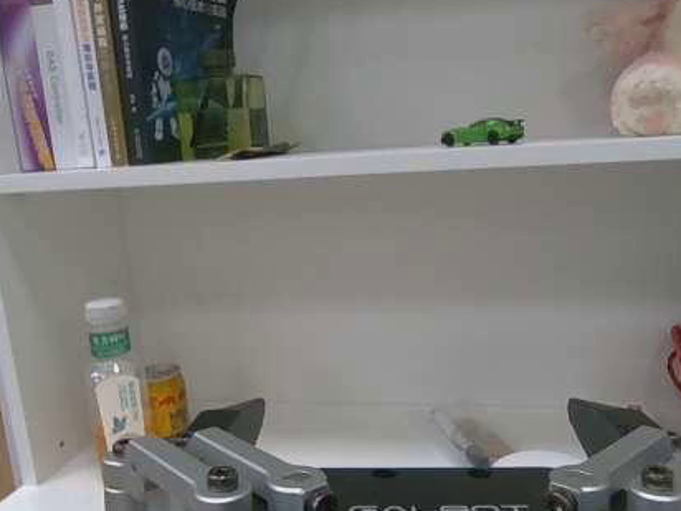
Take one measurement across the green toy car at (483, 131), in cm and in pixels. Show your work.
Actual span ≈ 7.9 cm
Opposite edges: (441, 134), (524, 129)
Span in pixels = √((524 - 441)² + (134 - 129)²) = 83 px
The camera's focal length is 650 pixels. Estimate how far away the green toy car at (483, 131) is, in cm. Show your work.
Depth = focal length × actual span / span in pixels = 650 × 7.9 / 83 = 61.9 cm
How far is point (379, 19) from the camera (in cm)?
78.0
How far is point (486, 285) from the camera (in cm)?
82.4
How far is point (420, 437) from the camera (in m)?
0.787
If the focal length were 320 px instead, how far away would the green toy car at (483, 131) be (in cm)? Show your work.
Depth = focal length × actual span / span in pixels = 320 × 7.9 / 83 = 30.5 cm
